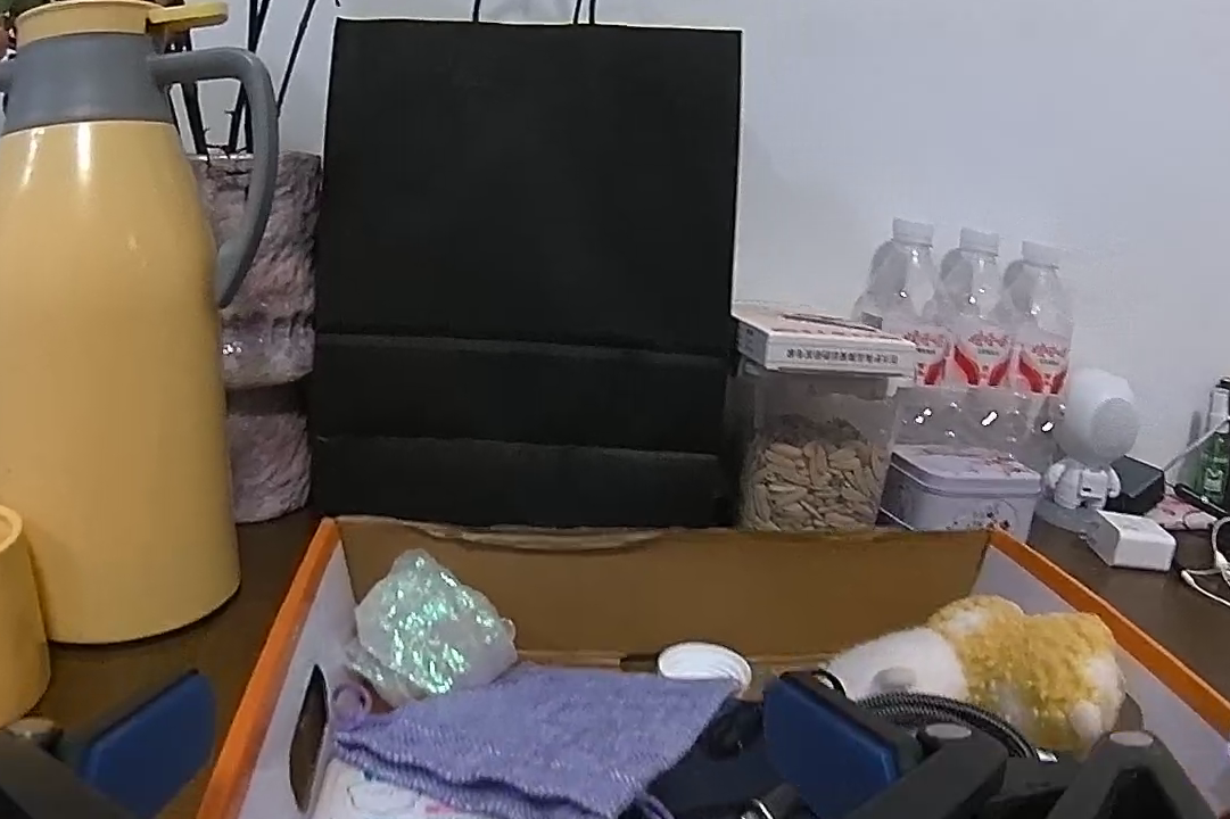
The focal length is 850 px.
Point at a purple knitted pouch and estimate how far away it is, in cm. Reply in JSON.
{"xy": [536, 744], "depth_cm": 24.7}
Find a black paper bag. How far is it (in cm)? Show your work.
Pixel: (526, 259)
Edge pixels: (315, 271), (732, 279)
Apparent size = √((732 − 315)² + (279 − 271)²) = 417 px
Physical size ≈ 25.2 cm
Depth = focal length × physical size / apparent size = 850 × 25.2 / 417 = 51.4 cm
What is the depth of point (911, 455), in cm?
53.7
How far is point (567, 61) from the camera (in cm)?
46.0
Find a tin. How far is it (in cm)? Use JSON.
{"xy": [957, 488], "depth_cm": 49.9}
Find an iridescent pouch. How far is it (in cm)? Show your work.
Pixel: (429, 623)
Edge pixels: (380, 698), (474, 588)
Apparent size = √((474 − 380)² + (698 − 588)²) = 145 px
Physical size ≈ 5.6 cm
Depth = focal length × physical size / apparent size = 850 × 5.6 / 145 = 32.8 cm
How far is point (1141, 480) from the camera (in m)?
0.581
